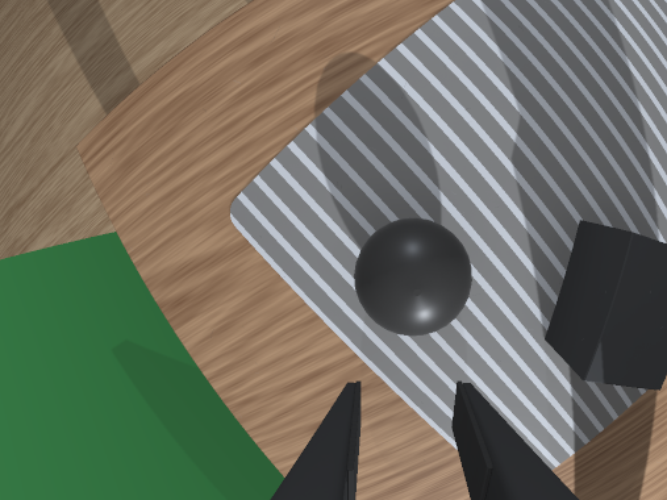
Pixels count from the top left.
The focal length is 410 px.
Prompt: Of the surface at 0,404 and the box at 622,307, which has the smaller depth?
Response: the box at 622,307

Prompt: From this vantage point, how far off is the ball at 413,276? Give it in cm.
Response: 19.3cm

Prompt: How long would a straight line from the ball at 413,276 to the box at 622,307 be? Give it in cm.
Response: 11.9cm

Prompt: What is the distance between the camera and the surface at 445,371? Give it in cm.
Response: 26.8cm

